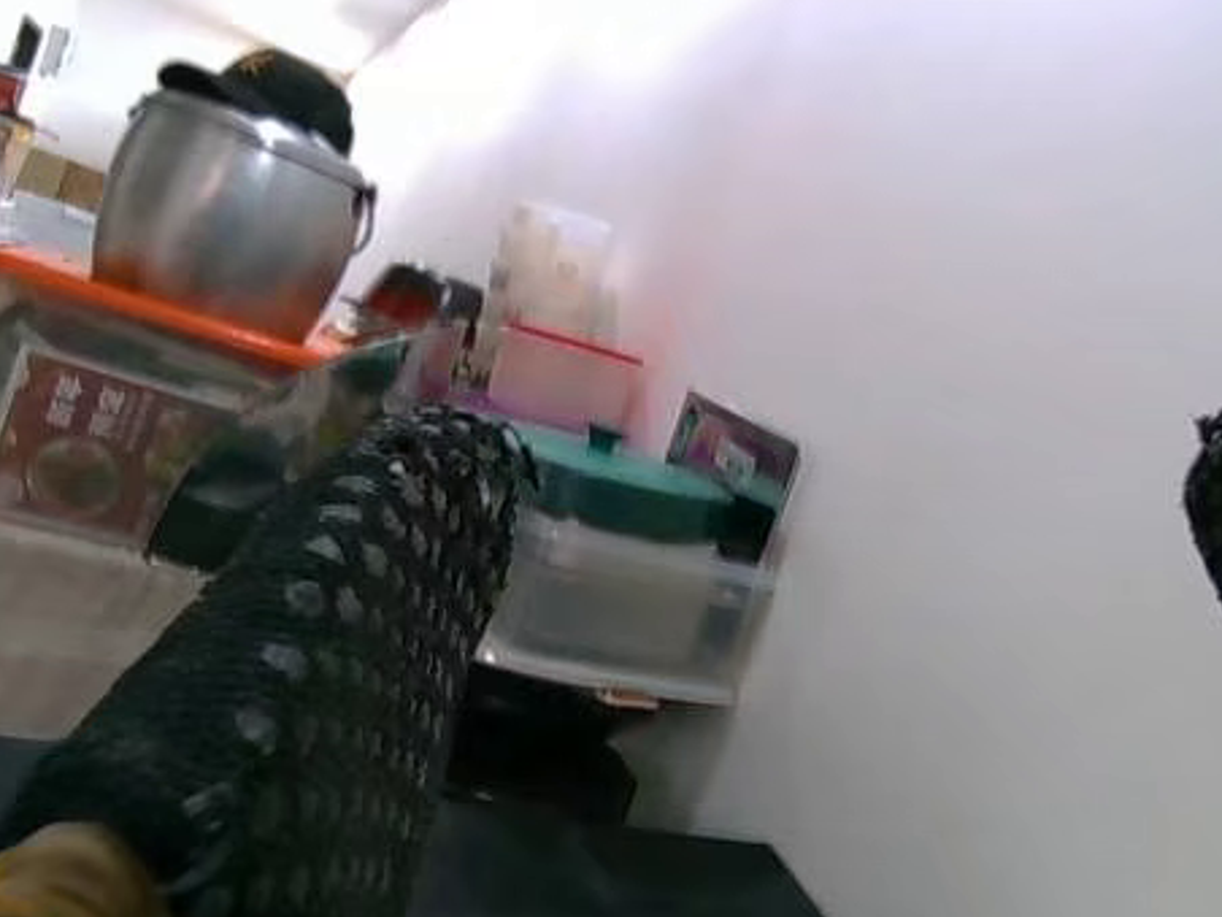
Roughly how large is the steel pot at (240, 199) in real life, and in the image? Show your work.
Actual span: about 21.1 cm
Opposite edges: (204, 313), (266, 119)
Apparent span = sqrt((266 - 204)^2 + (313 - 119)^2) = 204 px
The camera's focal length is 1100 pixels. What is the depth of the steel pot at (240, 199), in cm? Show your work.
Depth = focal length * actual span / apparent span = 1100 * 21.1 / 204 = 113.8 cm
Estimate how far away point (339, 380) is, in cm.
121.8
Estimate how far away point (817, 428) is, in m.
1.09
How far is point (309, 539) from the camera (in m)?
0.07
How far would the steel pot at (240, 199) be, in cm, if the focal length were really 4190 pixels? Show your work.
Depth = focal length * actual span / apparent span = 4190 * 21.1 / 204 = 433.4 cm
